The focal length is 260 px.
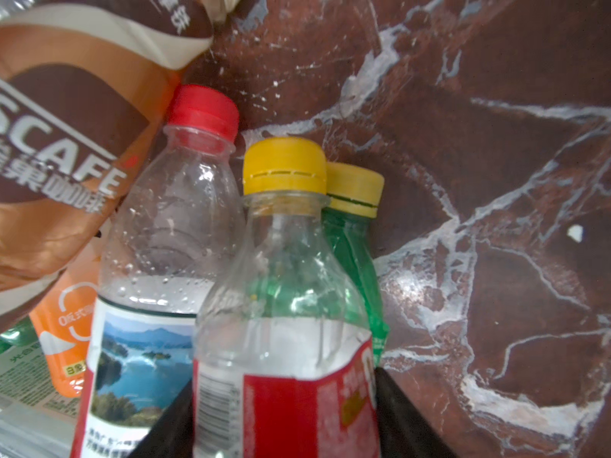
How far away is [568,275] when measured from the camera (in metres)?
0.129

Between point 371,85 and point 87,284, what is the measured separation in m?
0.160

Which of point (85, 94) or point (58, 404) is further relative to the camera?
point (58, 404)

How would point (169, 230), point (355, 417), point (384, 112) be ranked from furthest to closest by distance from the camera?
point (384, 112)
point (169, 230)
point (355, 417)

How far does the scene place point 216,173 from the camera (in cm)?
11.0

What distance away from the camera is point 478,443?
0.514 ft

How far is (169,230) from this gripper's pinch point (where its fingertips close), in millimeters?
68

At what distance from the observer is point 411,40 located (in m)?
0.117

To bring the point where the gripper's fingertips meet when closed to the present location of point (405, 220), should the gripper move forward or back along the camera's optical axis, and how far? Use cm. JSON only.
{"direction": "forward", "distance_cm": 4.2}

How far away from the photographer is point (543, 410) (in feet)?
0.478

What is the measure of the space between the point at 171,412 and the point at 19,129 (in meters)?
0.086

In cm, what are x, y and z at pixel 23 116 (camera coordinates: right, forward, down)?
(-8.0, 6.8, -3.0)

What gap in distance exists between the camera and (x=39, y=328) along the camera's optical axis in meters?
0.117

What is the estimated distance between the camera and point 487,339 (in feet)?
0.467

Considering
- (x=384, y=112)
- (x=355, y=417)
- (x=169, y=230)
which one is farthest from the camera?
(x=384, y=112)

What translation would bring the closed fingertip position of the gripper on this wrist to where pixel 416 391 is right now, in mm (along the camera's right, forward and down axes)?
(72, 62, 38)

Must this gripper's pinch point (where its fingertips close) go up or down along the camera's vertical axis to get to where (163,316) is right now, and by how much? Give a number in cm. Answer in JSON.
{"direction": "up", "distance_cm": 2.1}

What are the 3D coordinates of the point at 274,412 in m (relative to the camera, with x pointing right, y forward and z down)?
(-0.008, 0.061, 0.041)

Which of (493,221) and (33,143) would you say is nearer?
(33,143)

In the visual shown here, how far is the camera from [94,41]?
0.246ft

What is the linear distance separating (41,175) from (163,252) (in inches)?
1.64

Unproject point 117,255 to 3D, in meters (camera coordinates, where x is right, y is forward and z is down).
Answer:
(-0.073, 0.094, 0.009)

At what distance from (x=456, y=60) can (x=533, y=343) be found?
134 mm

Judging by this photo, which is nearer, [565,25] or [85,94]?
[85,94]

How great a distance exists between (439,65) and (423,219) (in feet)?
0.213

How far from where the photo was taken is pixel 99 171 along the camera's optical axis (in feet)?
0.276
